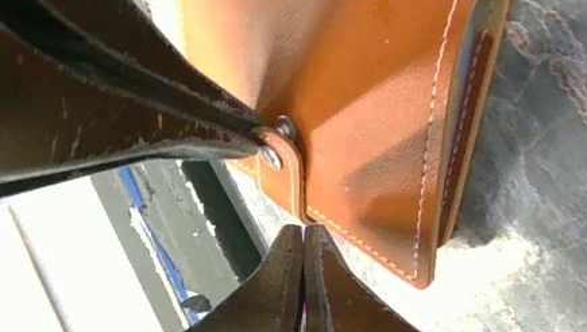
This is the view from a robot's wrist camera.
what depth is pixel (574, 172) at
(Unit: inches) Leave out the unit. 5
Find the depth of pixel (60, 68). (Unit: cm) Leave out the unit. 9
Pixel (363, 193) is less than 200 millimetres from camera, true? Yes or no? yes
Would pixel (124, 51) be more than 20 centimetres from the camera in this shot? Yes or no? no
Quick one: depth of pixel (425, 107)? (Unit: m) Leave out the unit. 0.12
